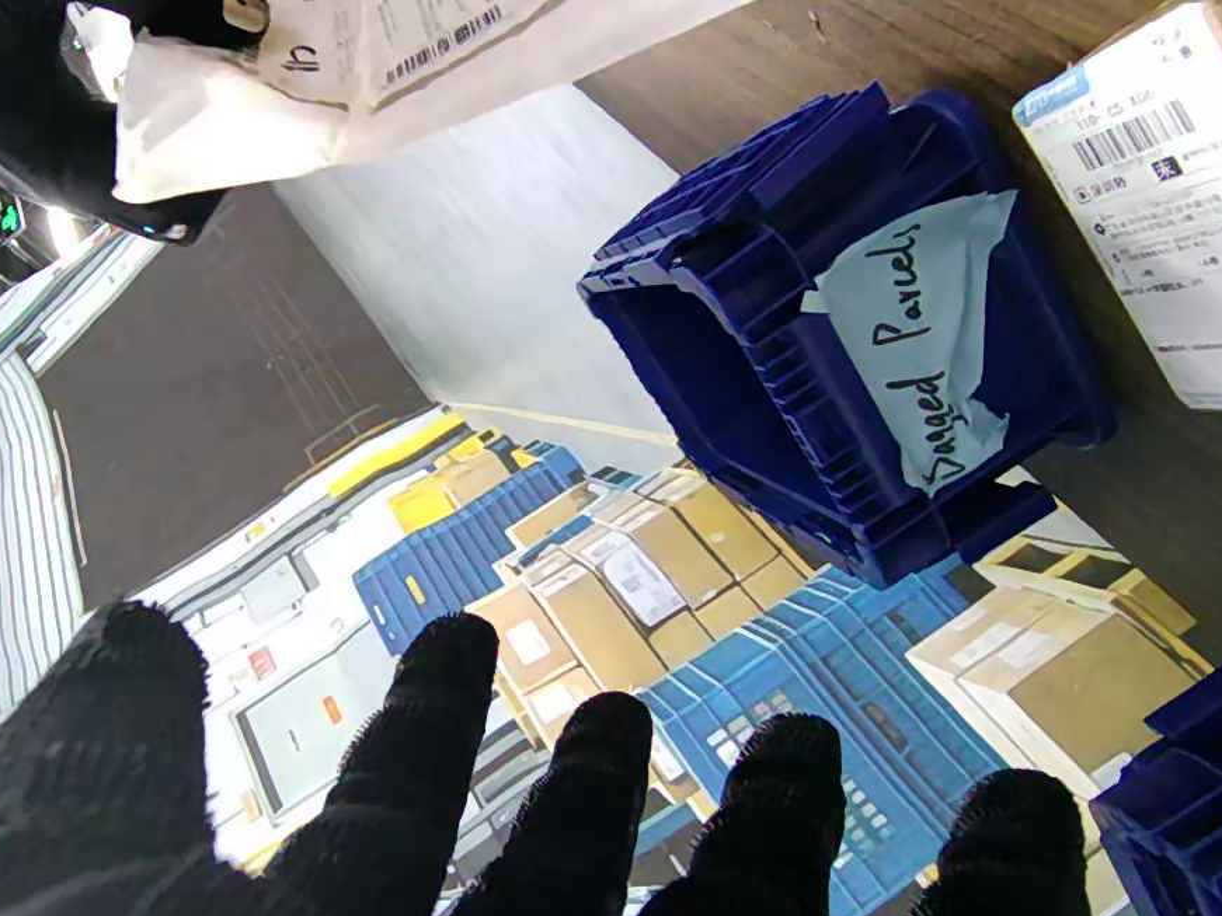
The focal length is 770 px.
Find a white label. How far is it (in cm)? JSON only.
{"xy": [1144, 131], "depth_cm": 22.3}
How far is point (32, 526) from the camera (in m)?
0.84
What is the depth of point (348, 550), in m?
0.69
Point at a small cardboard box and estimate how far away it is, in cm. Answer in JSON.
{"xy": [533, 650], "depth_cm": 59.1}
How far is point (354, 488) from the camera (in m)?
0.72
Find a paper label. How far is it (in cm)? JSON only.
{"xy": [646, 591], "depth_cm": 59.7}
